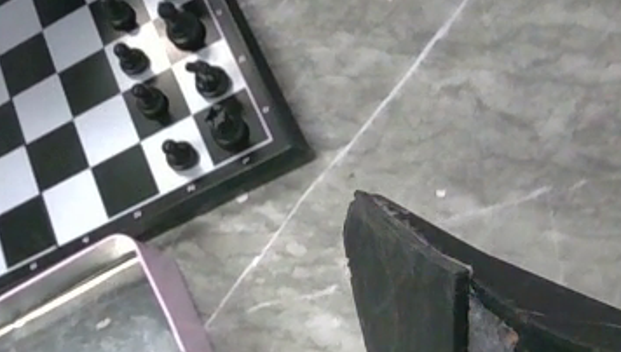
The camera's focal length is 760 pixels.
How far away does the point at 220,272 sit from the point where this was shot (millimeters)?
388 mm.
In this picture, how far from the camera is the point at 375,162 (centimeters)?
38.7 cm.
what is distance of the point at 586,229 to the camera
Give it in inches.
14.3 in.
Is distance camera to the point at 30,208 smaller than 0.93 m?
Yes.
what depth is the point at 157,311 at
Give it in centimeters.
38.5 cm.
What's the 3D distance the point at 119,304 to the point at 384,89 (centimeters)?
17.5 cm.
